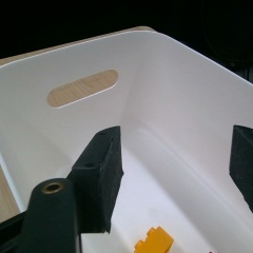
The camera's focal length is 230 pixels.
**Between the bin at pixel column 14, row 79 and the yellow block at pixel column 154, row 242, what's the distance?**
I get 19.2 cm.

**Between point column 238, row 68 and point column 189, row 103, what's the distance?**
I get 169.2 cm.

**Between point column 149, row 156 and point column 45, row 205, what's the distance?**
I get 25.4 cm.

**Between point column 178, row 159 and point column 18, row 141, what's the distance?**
I get 18.7 cm.

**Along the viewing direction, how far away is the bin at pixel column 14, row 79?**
Around 20.7 cm.

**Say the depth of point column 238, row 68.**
I'd estimate 168.2 cm.

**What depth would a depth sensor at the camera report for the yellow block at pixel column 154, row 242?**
21.4 cm from the camera.

